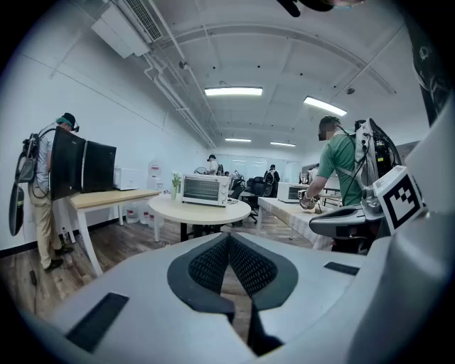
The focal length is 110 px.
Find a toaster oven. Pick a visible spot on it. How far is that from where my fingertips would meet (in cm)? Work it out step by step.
Where the fingertips would meet: pixel (237, 229), depth: about 11.0 cm
Toaster oven: pixel (205, 190), depth: about 99.8 cm
Ahead = object depth - fingertip depth = 99.8 - 11.0 = 88.8 cm
Right of the fingertips: about -23.7 cm
Down from the fingertips: about 4.9 cm
Straight-line distance = sqrt(ahead^2 + right^2 + down^2) = sqrt(88.8^2 + (-23.7)^2 + 4.9^2) = 92.0 cm
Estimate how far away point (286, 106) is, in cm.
362.0
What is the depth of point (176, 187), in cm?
108.6
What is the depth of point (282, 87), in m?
2.663
